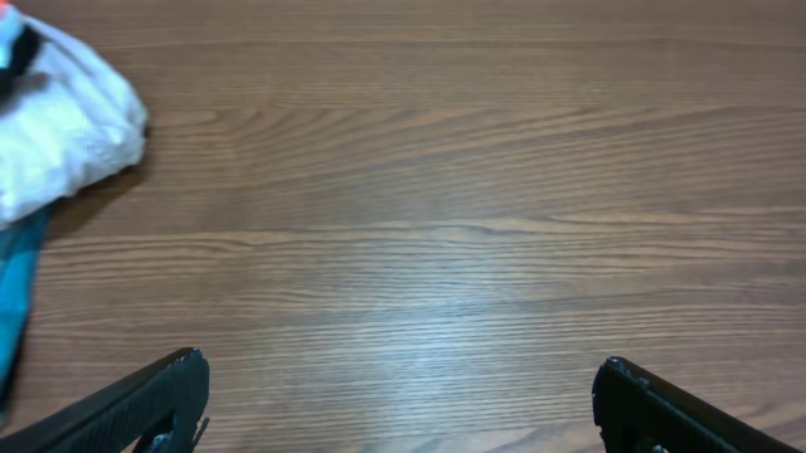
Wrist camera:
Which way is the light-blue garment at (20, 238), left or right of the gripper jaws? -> Left.
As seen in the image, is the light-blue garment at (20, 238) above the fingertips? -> Yes.
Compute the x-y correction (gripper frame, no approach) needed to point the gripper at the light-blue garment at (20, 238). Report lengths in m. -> Go 0.279 m to the left and 0.065 m down.
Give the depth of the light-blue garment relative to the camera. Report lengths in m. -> It's roughly 0.295 m from the lens.
